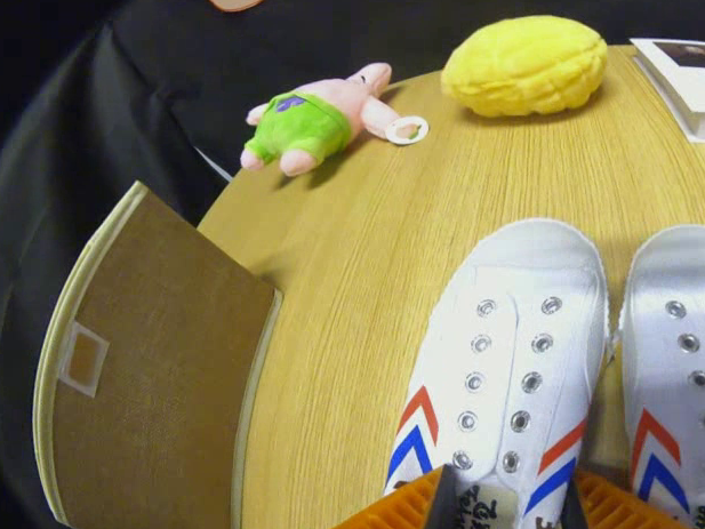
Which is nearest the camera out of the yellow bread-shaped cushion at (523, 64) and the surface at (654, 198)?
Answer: The surface at (654, 198) is nearer.
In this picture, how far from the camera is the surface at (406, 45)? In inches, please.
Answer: Looks like 26.1 in.
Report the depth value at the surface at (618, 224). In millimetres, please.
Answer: Estimated at 200 mm.
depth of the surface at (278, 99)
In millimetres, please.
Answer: About 492 mm from the camera.
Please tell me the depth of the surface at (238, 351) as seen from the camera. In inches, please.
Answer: Maybe 11.9 in.
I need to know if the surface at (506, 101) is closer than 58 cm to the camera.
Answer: Yep.
